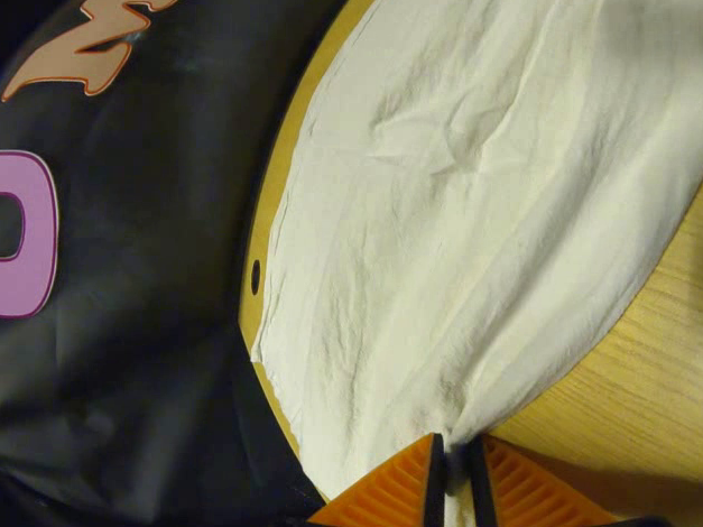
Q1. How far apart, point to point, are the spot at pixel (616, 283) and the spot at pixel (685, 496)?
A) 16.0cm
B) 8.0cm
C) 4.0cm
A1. B

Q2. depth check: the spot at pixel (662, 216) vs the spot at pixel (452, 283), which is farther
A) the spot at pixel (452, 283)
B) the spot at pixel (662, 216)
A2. A

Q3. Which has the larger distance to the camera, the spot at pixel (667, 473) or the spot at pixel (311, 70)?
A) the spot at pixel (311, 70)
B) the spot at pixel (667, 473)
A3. A

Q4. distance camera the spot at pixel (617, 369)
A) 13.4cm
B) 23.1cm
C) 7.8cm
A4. C

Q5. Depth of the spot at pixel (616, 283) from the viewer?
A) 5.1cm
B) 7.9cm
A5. B

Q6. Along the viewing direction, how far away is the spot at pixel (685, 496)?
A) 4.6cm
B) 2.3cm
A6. A

